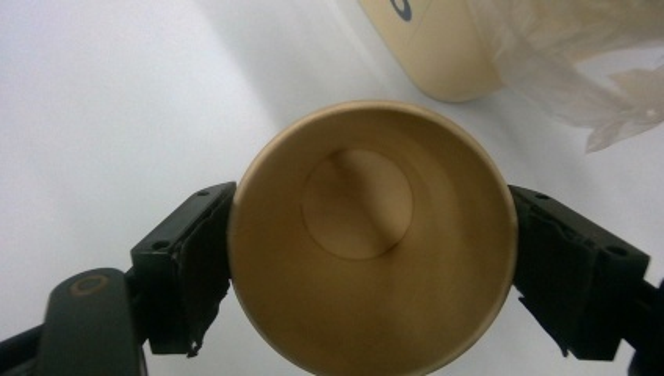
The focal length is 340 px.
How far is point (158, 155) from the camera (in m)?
0.177
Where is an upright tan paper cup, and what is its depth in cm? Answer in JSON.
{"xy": [373, 235], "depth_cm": 15.8}
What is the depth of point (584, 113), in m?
0.083
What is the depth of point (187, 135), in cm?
17.6
